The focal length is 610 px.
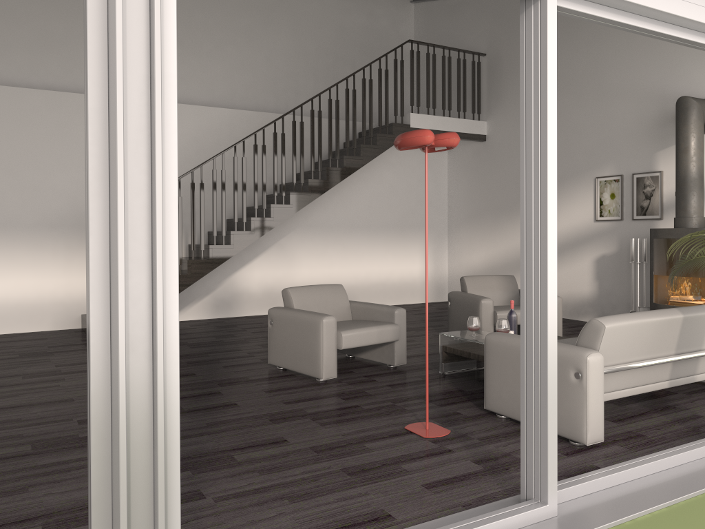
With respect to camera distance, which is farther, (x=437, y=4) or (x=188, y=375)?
(x=437, y=4)

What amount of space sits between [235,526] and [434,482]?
0.97 m

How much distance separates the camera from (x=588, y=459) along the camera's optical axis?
321 centimetres

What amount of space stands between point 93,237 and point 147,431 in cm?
56

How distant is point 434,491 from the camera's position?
2.82 meters

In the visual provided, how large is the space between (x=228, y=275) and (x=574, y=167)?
507cm

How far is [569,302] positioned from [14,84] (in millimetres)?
8162

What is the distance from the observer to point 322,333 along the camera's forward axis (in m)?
4.84

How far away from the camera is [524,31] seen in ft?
8.46

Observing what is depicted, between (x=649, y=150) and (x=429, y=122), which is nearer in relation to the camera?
(x=649, y=150)

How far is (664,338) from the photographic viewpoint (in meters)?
3.72

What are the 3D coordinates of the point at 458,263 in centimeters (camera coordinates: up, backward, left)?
(-39, -1052, -182)

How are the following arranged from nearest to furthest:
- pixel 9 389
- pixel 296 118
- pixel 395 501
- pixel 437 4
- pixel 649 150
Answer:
pixel 395 501 → pixel 9 389 → pixel 649 150 → pixel 296 118 → pixel 437 4

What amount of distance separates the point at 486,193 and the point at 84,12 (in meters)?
8.66

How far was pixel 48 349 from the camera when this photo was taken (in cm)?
637

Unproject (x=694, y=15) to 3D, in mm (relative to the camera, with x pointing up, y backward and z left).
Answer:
(1092, -2958, -1657)

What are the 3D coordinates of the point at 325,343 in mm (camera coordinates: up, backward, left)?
(-815, -4854, 211)

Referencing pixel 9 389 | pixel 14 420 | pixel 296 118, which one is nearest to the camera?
pixel 14 420

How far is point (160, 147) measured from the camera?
1666mm

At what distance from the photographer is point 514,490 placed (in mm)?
2830

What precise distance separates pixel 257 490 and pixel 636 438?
86.6 inches

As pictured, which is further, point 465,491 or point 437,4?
point 437,4

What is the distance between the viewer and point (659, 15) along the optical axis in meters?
2.89
